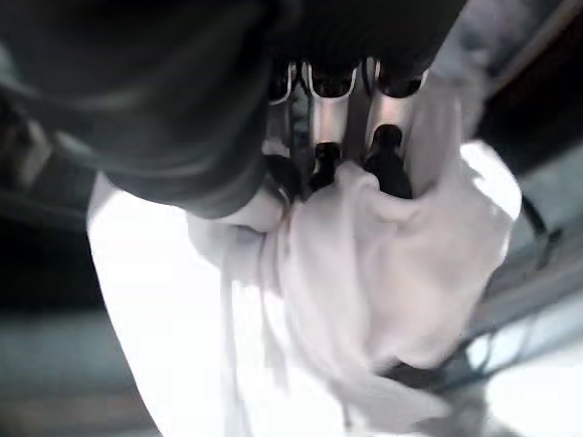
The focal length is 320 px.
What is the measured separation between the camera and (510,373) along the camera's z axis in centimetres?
13.6

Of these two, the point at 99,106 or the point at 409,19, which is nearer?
the point at 99,106

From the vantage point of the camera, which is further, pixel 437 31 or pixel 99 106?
pixel 437 31

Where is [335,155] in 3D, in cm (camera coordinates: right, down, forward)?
(1.5, -2.2, 11.3)

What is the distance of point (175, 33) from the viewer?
3.9 centimetres

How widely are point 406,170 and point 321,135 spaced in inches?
1.26

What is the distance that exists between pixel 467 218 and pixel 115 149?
105 mm

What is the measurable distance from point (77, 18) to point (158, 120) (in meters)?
0.02

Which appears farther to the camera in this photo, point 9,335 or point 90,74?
point 9,335

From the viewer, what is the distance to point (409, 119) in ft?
0.36

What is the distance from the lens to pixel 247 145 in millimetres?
71

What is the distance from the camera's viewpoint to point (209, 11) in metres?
0.04

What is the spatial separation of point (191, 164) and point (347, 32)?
4.4 cm

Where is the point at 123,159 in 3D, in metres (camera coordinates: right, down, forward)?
(-0.030, -0.011, 0.057)

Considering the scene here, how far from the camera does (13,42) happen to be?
3.7 cm

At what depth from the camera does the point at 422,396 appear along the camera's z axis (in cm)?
11.9

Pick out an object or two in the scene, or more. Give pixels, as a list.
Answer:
- white cloth [362,274]

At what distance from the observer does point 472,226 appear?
0.357 ft
